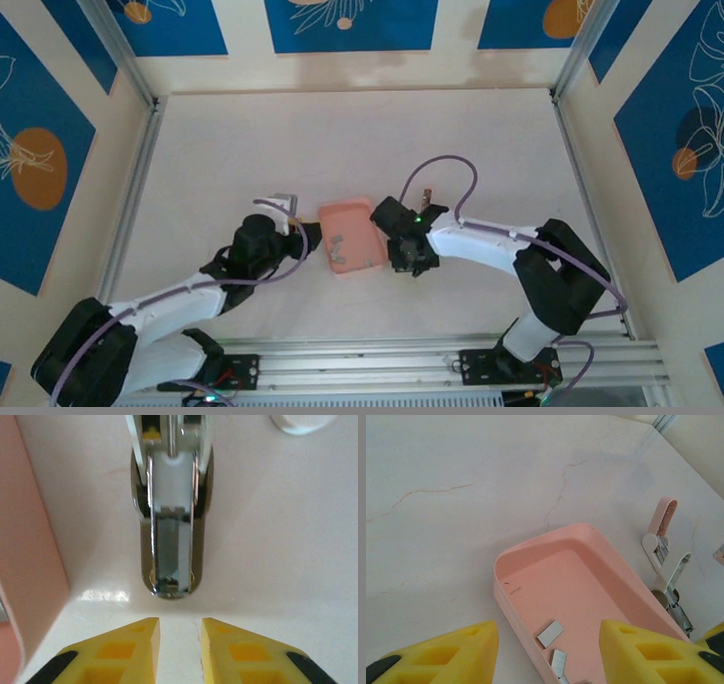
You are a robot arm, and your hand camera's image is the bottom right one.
Measured along the approach axis, the fingertips are short of the salmon-pink rectangular plastic tray located at (534,546) by 5 inches.
With the gripper as reference, the salmon-pink rectangular plastic tray located at (534,546) sits to the left.
